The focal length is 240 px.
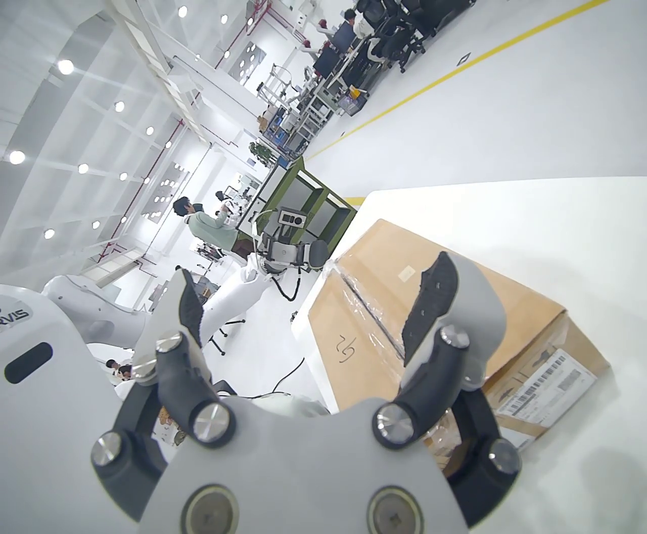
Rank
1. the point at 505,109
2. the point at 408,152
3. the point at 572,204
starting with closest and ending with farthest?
the point at 572,204 < the point at 505,109 < the point at 408,152

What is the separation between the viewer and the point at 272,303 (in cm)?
289.0

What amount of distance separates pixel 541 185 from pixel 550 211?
59 millimetres

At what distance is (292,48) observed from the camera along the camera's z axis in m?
5.556

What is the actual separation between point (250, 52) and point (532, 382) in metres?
7.533

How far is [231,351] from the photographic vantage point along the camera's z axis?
3.064m

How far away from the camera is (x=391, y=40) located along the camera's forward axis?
3.199 meters

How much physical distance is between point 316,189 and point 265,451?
220.2cm

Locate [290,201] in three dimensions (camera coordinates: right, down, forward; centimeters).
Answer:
(-22.7, -49.6, 217.5)

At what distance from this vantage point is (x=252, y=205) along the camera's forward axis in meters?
2.133

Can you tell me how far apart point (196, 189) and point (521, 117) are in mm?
6091

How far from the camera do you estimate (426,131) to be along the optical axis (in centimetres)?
205.0

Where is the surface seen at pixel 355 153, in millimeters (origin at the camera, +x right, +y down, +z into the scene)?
(551, -1434, 3317)

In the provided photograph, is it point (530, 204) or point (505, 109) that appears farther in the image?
point (505, 109)

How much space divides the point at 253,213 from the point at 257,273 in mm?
1640

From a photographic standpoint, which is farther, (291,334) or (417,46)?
(417,46)

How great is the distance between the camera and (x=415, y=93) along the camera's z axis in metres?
2.640

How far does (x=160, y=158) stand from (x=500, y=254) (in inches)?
282.07

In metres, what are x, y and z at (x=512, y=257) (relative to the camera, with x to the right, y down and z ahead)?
(0.315, 0.002, 0.367)

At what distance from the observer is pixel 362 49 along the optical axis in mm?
3818

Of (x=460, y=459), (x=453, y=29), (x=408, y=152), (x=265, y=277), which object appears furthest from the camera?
(x=453, y=29)

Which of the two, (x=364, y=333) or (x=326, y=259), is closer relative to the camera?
(x=364, y=333)

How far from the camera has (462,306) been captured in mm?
77
